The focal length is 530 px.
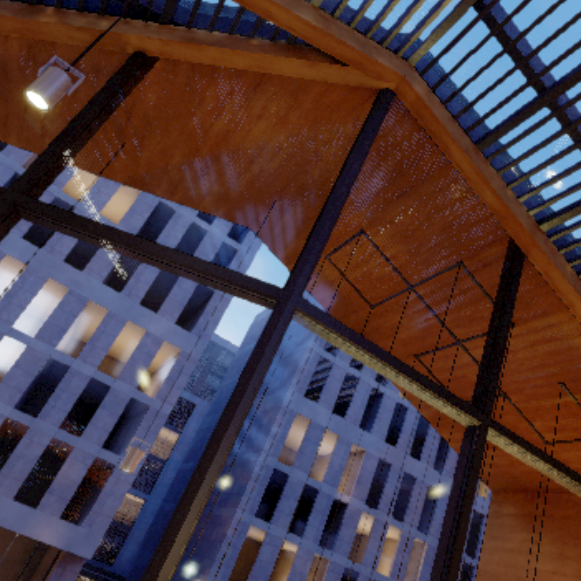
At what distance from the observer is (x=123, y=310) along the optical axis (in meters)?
27.6

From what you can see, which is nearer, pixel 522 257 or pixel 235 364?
pixel 522 257

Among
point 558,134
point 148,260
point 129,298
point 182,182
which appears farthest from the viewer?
point 129,298

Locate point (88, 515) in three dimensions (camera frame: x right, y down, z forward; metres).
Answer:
(-8.62, 9.86, 24.23)

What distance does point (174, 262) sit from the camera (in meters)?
4.02

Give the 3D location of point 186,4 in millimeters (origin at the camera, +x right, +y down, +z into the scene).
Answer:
(-1009, -2884, 5585)

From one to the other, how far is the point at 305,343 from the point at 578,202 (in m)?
27.6

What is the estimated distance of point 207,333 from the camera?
1144 inches

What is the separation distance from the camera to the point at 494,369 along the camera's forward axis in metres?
4.54

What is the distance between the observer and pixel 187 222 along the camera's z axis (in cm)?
3059

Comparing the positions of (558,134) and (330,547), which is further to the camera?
(330,547)

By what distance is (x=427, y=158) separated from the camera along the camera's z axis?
563 cm

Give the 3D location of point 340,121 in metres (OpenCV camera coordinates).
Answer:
(0.60, -1.91, 6.02)

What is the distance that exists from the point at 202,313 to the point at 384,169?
2402 centimetres

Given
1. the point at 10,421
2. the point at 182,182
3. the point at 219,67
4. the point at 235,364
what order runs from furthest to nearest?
the point at 235,364 → the point at 10,421 → the point at 182,182 → the point at 219,67

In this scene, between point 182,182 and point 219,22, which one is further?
point 182,182

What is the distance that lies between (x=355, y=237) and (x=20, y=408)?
1089 inches

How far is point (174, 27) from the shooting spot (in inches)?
200

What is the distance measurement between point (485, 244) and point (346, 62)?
251 cm

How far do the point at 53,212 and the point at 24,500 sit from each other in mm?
31190

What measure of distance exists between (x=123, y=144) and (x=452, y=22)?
4287 millimetres

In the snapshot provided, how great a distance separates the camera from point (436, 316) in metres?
7.10

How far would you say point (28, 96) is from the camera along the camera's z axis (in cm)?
344
